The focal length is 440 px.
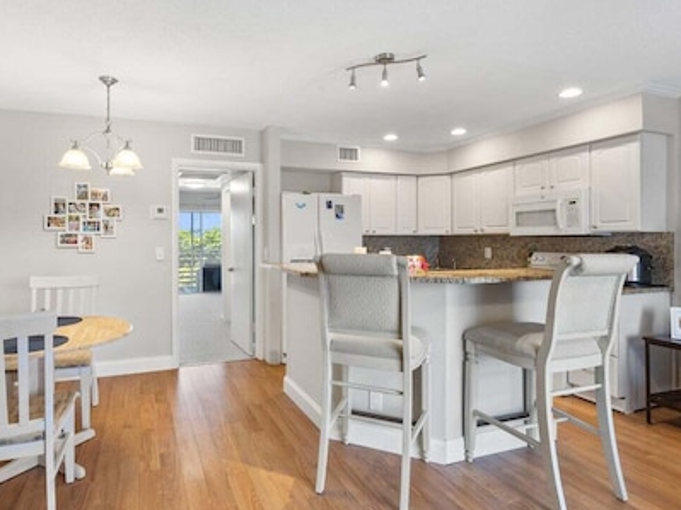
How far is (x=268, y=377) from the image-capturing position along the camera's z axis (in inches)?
157

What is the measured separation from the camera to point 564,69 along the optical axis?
3.12 metres

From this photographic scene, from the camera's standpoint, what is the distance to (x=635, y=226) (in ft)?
12.0

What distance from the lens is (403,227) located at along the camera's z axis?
17.8 feet

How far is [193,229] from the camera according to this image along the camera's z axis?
10.7m

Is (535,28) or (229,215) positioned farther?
(229,215)

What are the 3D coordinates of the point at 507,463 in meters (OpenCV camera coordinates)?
(0.90, 1.15, 2.59)

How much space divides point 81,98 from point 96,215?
1.06m

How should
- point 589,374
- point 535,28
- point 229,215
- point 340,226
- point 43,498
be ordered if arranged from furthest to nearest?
point 229,215 > point 340,226 > point 589,374 > point 535,28 > point 43,498

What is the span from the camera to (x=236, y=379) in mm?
3896

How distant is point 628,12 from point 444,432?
2420mm

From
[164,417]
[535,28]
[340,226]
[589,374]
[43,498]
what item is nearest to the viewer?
[43,498]

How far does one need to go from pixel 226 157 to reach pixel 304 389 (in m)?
2.41

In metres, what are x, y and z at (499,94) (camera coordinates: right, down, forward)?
(1.24, -1.29, 3.61)

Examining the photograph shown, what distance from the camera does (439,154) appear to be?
18.1ft

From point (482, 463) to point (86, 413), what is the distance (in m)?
2.39

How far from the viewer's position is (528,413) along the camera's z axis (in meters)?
2.76

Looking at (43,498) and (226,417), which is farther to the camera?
(226,417)

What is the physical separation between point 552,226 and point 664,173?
2.89 ft

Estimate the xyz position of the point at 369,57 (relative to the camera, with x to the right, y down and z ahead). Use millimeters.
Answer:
(163, -1246, 2729)

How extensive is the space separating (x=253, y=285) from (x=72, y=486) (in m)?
2.65

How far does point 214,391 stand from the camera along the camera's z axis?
3.57 m
